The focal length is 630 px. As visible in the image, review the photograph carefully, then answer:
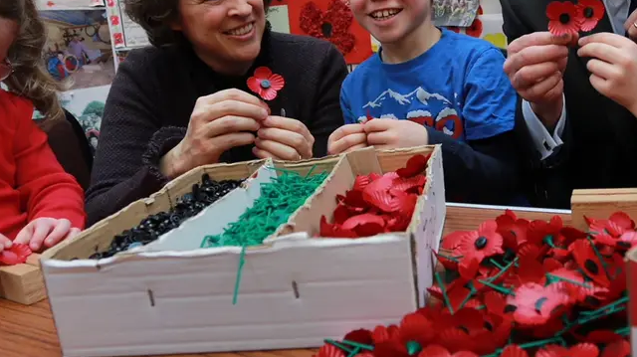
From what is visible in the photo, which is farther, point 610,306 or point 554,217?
point 554,217

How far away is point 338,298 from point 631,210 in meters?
0.48

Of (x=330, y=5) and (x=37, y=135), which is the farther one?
(x=330, y=5)

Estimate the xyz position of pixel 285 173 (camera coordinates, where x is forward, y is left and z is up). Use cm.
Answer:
(109, 5, 1)

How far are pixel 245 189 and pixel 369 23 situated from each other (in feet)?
2.70

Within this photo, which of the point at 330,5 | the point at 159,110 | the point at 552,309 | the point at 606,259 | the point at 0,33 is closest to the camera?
the point at 552,309

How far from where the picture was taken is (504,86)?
5.01ft

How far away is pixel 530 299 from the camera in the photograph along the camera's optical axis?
2.17 feet

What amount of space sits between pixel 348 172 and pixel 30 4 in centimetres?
98

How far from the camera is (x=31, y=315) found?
962 millimetres

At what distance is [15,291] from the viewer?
3.33 feet

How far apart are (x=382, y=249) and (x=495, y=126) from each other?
0.90 m

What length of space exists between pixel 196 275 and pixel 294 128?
2.11ft

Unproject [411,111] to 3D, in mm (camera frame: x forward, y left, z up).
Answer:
(1609, -241, 171)

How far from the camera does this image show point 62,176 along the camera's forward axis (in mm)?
1566

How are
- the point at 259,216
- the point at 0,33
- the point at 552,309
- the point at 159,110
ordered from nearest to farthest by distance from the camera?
the point at 552,309 → the point at 259,216 → the point at 0,33 → the point at 159,110

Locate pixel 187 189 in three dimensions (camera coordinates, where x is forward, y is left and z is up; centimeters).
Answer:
(106, 21, -2)

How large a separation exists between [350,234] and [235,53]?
101 cm

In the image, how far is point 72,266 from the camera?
0.75m

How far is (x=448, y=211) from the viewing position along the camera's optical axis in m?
1.12

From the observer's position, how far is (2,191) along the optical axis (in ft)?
4.86

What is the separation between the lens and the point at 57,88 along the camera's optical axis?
70.1 inches

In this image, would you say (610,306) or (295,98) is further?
(295,98)
